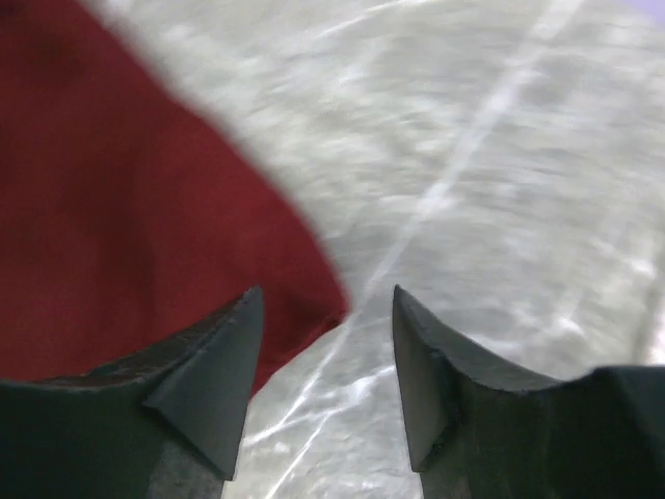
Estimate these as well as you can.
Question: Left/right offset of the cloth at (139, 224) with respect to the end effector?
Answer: 0.091 m left or so.

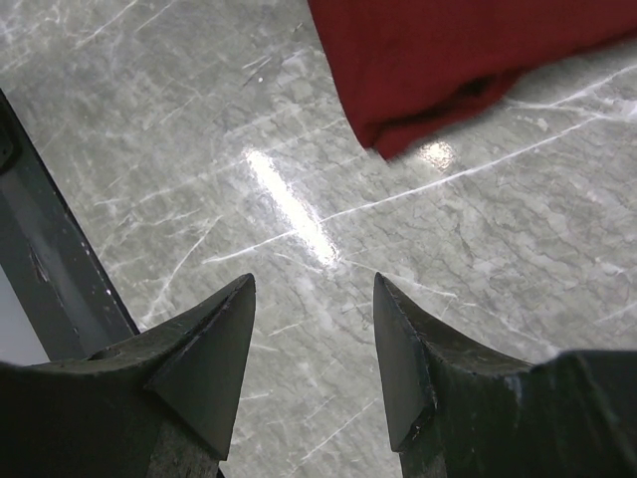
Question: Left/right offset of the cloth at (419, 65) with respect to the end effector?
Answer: 0.071 m right or so.

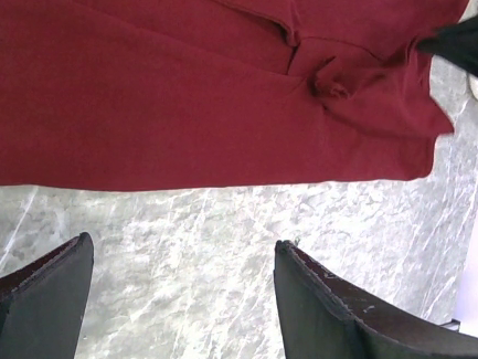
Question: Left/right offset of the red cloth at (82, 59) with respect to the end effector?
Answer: 0.069 m left or so.

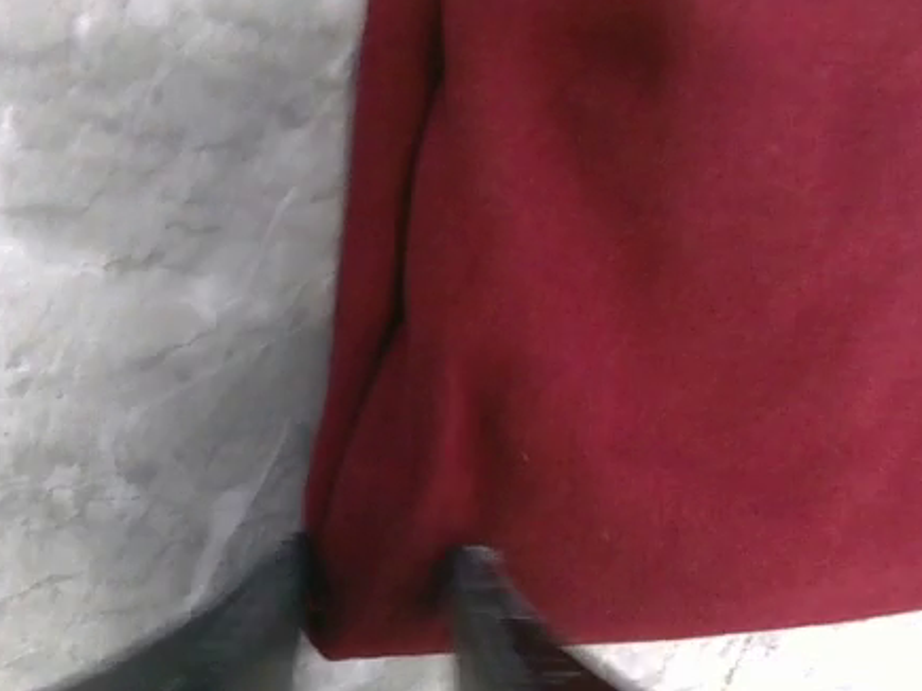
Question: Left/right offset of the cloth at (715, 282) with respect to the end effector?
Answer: 0.062 m right or so.

